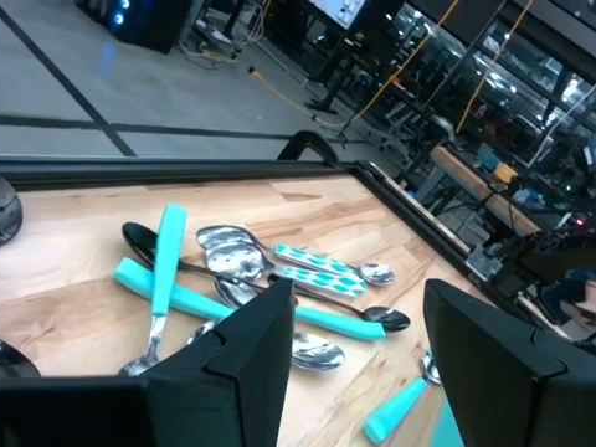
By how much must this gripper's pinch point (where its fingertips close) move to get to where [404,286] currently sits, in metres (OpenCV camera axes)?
(0.133, 0.068, 0.447)

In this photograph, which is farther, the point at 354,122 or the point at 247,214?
the point at 354,122

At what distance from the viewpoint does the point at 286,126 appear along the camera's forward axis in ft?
12.140

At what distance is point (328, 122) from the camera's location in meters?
4.610

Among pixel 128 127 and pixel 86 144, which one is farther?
pixel 128 127

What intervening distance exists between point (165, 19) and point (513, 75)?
3635 mm

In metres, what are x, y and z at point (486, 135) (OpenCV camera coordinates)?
(2.068, -0.962, 4.287)

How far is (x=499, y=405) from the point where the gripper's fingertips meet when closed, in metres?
0.046

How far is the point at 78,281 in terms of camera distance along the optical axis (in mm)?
282

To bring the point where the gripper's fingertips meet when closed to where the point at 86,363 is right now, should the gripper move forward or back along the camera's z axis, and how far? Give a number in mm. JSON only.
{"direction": "forward", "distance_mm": 134}

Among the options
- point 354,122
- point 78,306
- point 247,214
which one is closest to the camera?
point 78,306

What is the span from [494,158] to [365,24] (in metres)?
2.524

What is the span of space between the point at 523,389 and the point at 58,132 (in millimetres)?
2116

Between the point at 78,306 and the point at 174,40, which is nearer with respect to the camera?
the point at 78,306

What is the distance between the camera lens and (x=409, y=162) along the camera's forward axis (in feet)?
15.996

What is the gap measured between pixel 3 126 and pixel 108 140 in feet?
1.369

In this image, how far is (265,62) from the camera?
16.778 ft

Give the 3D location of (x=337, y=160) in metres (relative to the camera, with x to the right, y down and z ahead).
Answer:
(0.072, -0.113, 0.725)

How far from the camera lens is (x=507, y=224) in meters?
1.862

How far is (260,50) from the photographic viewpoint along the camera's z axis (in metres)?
5.461

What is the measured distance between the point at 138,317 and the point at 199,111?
277.6 centimetres

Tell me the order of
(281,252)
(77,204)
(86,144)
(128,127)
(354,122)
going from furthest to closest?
1. (354,122)
2. (128,127)
3. (86,144)
4. (281,252)
5. (77,204)

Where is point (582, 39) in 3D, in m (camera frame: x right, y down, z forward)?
(3.089, -2.001, 4.145)

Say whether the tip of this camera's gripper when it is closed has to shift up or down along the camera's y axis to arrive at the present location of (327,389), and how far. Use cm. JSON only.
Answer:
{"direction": "down", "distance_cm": 11.6}

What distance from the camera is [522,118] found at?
412.2cm

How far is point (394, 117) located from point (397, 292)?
462.2 centimetres

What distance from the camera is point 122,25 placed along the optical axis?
299.9cm
